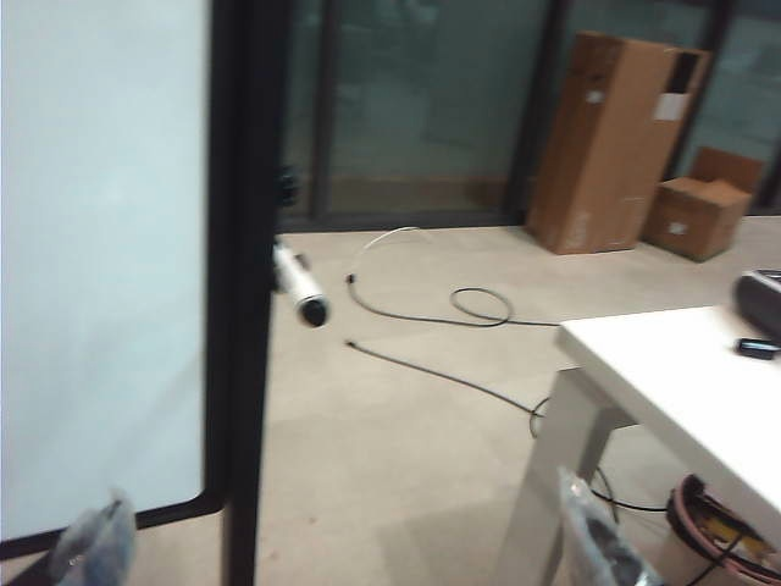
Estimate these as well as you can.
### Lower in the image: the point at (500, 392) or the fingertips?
The fingertips.

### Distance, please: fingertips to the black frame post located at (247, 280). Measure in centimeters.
22.4 centimeters.

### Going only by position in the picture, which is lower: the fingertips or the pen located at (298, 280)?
The fingertips.

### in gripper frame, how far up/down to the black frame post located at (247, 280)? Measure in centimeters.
Down: 7.1 centimeters.

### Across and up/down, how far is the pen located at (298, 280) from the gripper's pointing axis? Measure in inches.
Left: 1.9 inches, then down: 2.7 inches.

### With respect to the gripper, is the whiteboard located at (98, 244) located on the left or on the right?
Left.

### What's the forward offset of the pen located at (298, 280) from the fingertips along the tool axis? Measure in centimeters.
19.3 centimeters.

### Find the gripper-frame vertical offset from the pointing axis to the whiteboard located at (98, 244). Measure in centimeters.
Down: 4.3 centimeters.

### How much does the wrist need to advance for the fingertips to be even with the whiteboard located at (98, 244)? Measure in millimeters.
182 millimeters.

